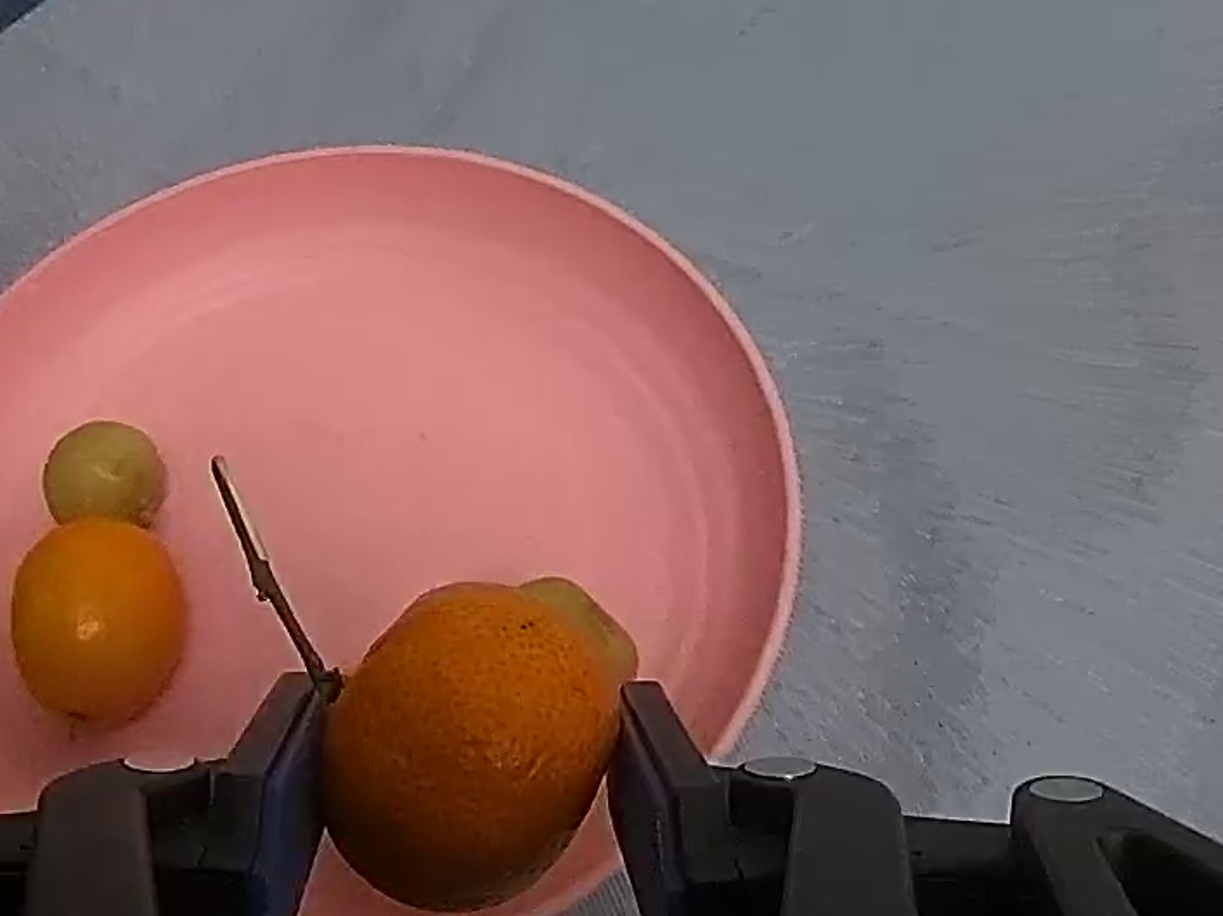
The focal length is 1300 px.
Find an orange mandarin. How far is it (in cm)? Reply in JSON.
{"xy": [470, 745], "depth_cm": 12.2}
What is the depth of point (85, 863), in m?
0.081
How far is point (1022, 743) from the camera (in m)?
0.234
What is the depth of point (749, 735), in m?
0.244
